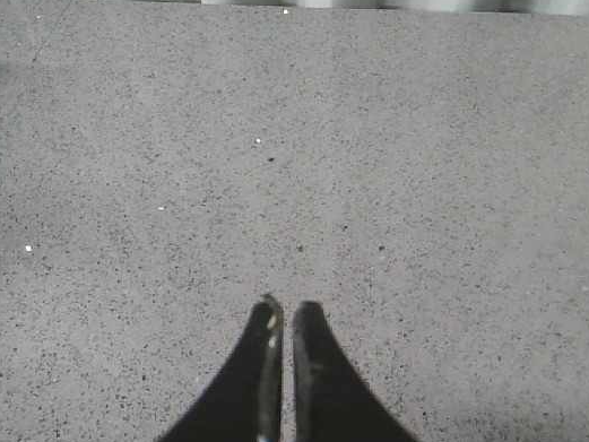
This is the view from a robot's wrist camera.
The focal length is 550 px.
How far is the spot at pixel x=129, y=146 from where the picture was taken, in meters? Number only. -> 0.492
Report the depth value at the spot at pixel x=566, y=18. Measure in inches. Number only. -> 21.7
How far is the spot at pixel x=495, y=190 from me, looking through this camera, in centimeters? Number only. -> 44.0
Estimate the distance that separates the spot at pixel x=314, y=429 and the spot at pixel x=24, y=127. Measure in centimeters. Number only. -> 52.2
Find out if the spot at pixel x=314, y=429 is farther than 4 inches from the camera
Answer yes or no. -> No.
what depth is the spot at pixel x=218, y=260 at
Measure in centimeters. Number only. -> 41.9
